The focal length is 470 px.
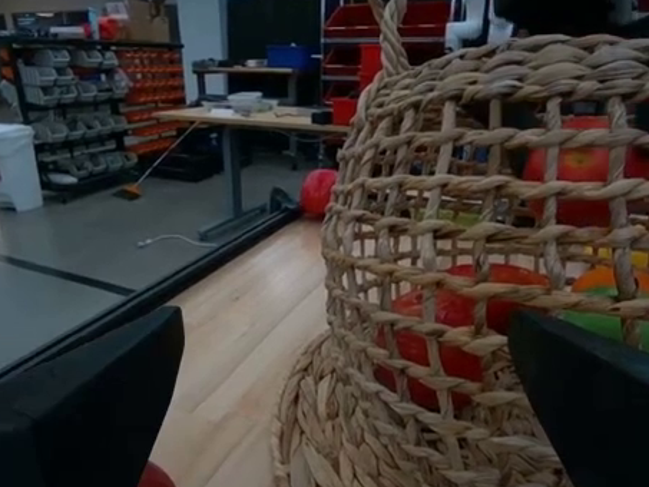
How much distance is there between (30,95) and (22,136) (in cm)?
40.3

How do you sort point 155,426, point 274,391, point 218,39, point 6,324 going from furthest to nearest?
point 218,39 → point 6,324 → point 274,391 → point 155,426

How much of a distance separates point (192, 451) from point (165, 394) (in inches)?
8.92

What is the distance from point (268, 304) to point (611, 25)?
35.7 cm

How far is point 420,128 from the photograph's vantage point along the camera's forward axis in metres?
0.189

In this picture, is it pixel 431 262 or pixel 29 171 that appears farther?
pixel 29 171

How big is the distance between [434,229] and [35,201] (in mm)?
3518

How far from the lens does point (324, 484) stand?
0.251 meters

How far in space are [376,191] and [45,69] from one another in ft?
12.067

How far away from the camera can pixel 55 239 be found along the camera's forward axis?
2.620 meters

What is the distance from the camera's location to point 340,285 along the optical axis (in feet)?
0.714

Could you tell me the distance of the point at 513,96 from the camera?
165 millimetres

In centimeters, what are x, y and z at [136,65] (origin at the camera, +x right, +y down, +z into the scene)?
(-150.7, -143.0, 369.3)

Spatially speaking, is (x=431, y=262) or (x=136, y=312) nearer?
(x=431, y=262)

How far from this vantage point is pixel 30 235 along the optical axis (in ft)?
8.733

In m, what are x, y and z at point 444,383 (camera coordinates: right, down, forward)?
(0.043, 0.050, 0.166)

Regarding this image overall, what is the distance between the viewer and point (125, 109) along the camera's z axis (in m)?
3.645

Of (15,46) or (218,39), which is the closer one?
(15,46)

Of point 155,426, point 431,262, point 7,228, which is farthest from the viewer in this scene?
point 7,228

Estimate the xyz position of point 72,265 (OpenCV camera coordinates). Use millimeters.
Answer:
(-1292, 114, 2335)

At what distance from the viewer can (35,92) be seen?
3.100m

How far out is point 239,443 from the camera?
298 millimetres

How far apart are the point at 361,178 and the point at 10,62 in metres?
3.710
